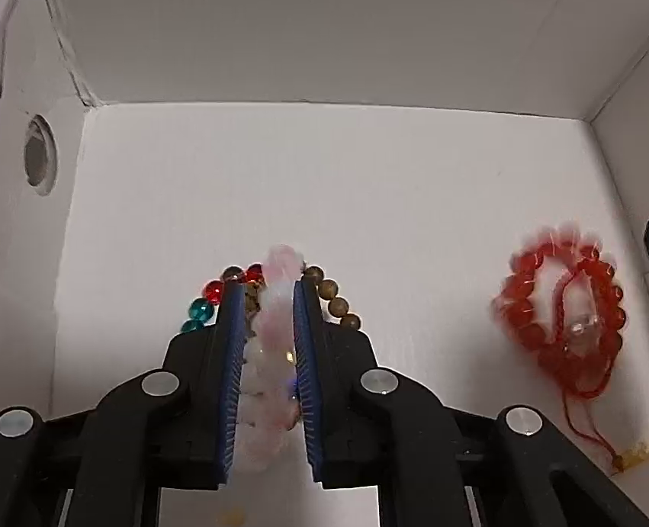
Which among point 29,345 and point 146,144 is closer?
point 29,345

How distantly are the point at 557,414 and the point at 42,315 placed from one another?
0.774 feet

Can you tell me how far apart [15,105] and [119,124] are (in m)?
0.08

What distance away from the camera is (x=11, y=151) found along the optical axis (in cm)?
13.4

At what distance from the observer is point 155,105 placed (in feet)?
0.72

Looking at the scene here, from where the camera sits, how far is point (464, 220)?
0.23 m

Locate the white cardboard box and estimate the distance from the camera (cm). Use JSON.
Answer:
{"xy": [346, 35], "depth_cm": 19.5}

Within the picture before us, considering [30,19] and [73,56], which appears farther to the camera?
[73,56]

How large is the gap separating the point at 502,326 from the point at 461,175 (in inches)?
3.25

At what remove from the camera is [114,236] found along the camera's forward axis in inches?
7.65

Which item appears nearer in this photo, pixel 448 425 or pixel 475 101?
pixel 448 425

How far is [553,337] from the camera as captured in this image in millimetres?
215

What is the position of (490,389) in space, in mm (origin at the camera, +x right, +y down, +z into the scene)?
(77, 60, 203)

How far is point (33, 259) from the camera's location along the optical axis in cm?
15.6

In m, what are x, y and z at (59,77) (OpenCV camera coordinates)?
(-0.118, -0.081, 0.173)

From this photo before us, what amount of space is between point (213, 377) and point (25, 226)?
11.8 centimetres

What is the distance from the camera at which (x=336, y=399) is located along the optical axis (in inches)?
3.07

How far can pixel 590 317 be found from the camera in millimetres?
220
